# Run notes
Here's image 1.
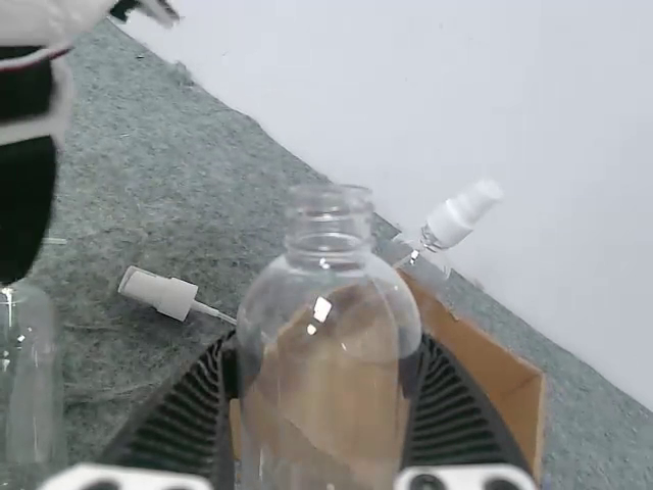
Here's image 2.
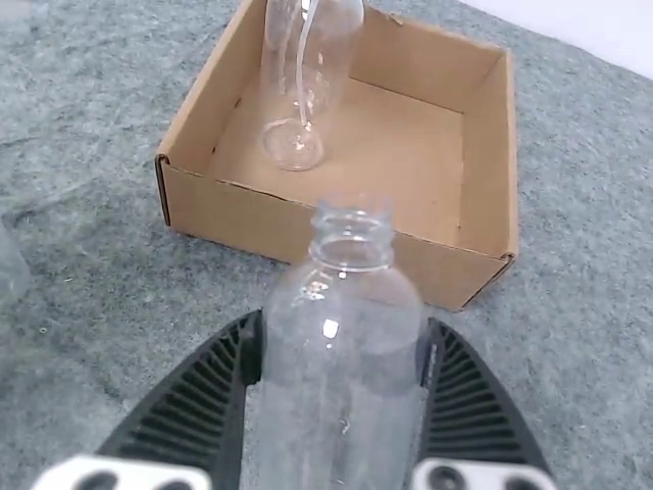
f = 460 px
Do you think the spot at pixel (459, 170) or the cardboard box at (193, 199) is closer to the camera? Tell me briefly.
Looks like the cardboard box at (193, 199).
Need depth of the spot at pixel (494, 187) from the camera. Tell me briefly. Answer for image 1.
Depth: 25.3 cm.
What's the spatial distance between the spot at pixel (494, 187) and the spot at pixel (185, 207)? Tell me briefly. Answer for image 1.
About 22.7 cm apart.
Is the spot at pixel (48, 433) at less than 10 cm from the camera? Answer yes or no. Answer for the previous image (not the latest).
no
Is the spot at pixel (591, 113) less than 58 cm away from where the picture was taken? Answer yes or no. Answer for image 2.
yes
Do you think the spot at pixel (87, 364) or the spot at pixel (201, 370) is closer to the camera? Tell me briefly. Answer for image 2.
The spot at pixel (201, 370) is closest.
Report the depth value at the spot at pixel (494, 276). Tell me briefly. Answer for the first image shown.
Looks like 45.1 cm.
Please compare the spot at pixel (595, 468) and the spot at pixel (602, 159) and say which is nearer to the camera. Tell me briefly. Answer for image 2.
Should be the spot at pixel (595, 468).
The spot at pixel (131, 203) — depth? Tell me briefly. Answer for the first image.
Somewhere near 33.4 cm.
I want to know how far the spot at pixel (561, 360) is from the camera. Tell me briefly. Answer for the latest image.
23.6 cm, roughly.
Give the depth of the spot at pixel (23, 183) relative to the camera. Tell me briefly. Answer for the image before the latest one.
Close to 15.0 cm.
